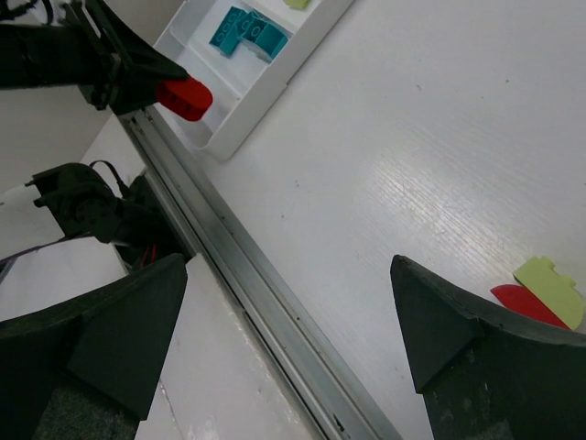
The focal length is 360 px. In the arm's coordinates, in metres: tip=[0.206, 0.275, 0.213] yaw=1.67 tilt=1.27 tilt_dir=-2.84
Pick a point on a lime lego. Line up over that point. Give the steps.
Lime lego: pixel (551, 289)
Spot straight below the gripper: (420, 305)
Gap right in the image: about 0.095 m
Gap up in the image: about 0.003 m
Image right, in the arm's axes = (cos(yaw), sin(yaw)) = (cos(1.67), sin(1.67)) = (-0.099, 0.995)
Image up, in the arm's axes = (-sin(yaw), cos(yaw)) = (-0.995, -0.099)
Move = gap right * image right + gap up * image up = 0.095 * (-0.099, 0.995) + 0.003 * (-0.995, -0.099) = (-0.012, 0.094) m
Goal = tip + move = (0.206, 0.275) + (-0.012, 0.094) = (0.194, 0.369) m
Length of the move = sqrt((-0.012)^2 + 0.094^2) = 0.095 m
Lined up before the move (within 0.02 m)? 0.095 >= 0.02, so no
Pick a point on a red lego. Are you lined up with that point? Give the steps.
Red lego: pixel (530, 305)
Spot straight below the gripper: (420, 305)
Gap right in the image: about 0.081 m
Gap up in the image: about -0.007 m
Image right, in the arm's axes = (cos(yaw), sin(yaw)) = (cos(1.67), sin(1.67)) = (-0.099, 0.995)
Image up, in the arm's axes = (-sin(yaw), cos(yaw)) = (-0.995, -0.099)
Move = gap right * image right + gap up * image up = 0.081 * (-0.099, 0.995) + (-0.007) * (-0.995, -0.099) = (-0.001, 0.081) m
Goal = tip + move = (0.206, 0.275) + (-0.001, 0.081) = (0.205, 0.356) m
Length of the move = sqrt((-0.001)^2 + 0.081^2) = 0.081 m
Lined up (within 0.02 m)? 0.081 >= 0.02, so no
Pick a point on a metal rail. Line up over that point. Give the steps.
Metal rail: pixel (257, 303)
Spot straight below the gripper: (420, 305)
Gap right in the image: about -0.180 m
Gap up in the image: about 0.012 m
Image right, in the arm's axes = (cos(yaw), sin(yaw)) = (cos(1.67), sin(1.67)) = (-0.099, 0.995)
Image up, in the arm's axes = (-sin(yaw), cos(yaw)) = (-0.995, -0.099)
Move = gap right * image right + gap up * image up = -0.180 * (-0.099, 0.995) + 0.012 * (-0.995, -0.099) = (0.006, -0.180) m
Goal = tip + move = (0.206, 0.275) + (0.006, -0.180) = (0.212, 0.095) m
Length of the move = sqrt(0.006^2 + (-0.180)^2) = 0.180 m
Lined up before the move (within 0.02 m)? 0.180 >= 0.02, so no
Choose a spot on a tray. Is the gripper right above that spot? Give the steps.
Tray: pixel (248, 110)
Spot straight below the gripper: (420, 305)
Gap right in the image: about -0.173 m
Gap up in the image: about 0.239 m
Image right, in the arm's axes = (cos(yaw), sin(yaw)) = (cos(1.67), sin(1.67)) = (-0.099, 0.995)
Image up, in the arm's axes = (-sin(yaw), cos(yaw)) = (-0.995, -0.099)
Move = gap right * image right + gap up * image up = -0.173 * (-0.099, 0.995) + 0.239 * (-0.995, -0.099) = (-0.221, -0.196) m
Goal = tip + move = (0.206, 0.275) + (-0.221, -0.196) = (-0.015, 0.079) m
Length of the move = sqrt((-0.221)^2 + (-0.196)^2) = 0.295 m
Lined up (within 0.02 m)? 0.295 >= 0.02, so no
